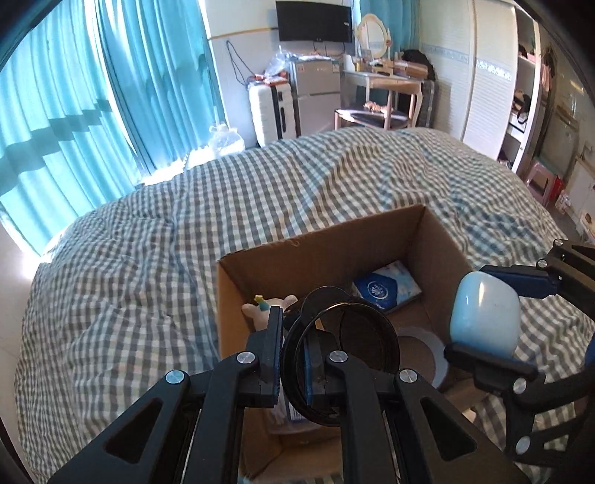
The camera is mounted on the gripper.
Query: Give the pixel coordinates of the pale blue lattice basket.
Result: The camera can't see the pale blue lattice basket from here.
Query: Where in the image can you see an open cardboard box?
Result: x=334, y=257
